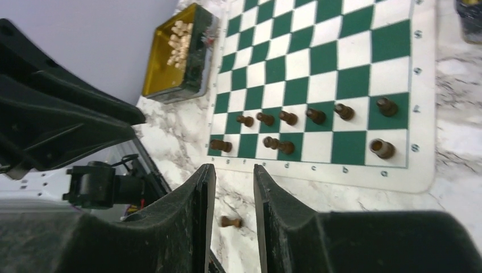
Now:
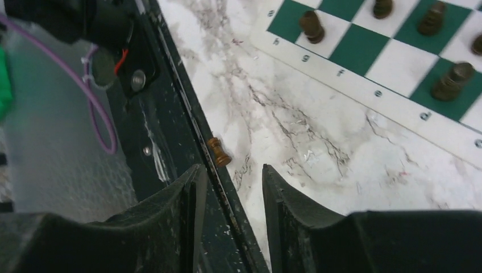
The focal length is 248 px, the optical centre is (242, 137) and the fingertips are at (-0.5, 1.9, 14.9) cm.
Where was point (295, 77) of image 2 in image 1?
[227, 174]
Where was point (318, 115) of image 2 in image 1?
[244, 190]
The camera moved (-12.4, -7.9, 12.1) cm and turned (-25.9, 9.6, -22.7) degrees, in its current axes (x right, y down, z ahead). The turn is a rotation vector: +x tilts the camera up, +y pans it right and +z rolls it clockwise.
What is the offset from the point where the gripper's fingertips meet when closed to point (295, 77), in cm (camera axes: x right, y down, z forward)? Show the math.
In image 1: (227, 174)
Lens distortion: small
Without the rotation = (227, 174) rotated by (25.9, -9.6, 22.7) degrees = (192, 43)
Disparity in x = 192 − 295 = -103 px
Pixels from centre = 192 − 242 = -50 px
Depth = (focal length × move right − pixels from centre × move ahead) ÷ disparity = (248 × (-12.4) − (-50) × 12.1) ÷ (-103) = (-3075.2 − (-605)) ÷ (-103) = -2470.2 ÷ (-103) = 24.0 cm
Right of the camera = (x − centre x) × depth ÷ focal length = (295 − 242) × 24.0 ÷ 248 = 5.1 cm
Down from the camera = (y − centre y) × depth ÷ focal length = (77 − 137) × 24.0 ÷ 248 = -5.8 cm
Offset = (right, down, depth) − fingertips = (5.1, -5.8, 24.0) − (-0.5, 1.9, 14.9) = (5.6, -7.7, 9.1) cm
Would closing now pinch that exact spot? no
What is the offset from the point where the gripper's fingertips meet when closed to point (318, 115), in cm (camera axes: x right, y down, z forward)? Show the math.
In image 1: (244, 190)
Lens distortion: small
Without the rotation = (244, 190) rotated by (25.9, -9.6, 22.7) degrees = (204, 67)
Disparity in x = 204 − 318 = -114 px
Pixels from centre = 204 − 242 = -38 px
Depth = (focal length × move right − pixels from centre × move ahead) ÷ disparity = (248 × (-12.4) − (-38) × 12.1) ÷ (-114) = (-3075.2 − (-459.8)) ÷ (-114) = -2615.4 ÷ (-114) = 22.9 cm
Right of the camera = (x − centre x) × depth ÷ focal length = (318 − 242) × 22.9 ÷ 248 = 7.0 cm
Down from the camera = (y − centre y) × depth ÷ focal length = (115 − 137) × 22.9 ÷ 248 = -2.0 cm
Offset = (right, down, depth) − fingertips = (7.0, -2.0, 22.9) − (-0.5, 1.9, 14.9) = (7.5, -3.9, 8.0) cm
Would closing now pinch that exact spot? no
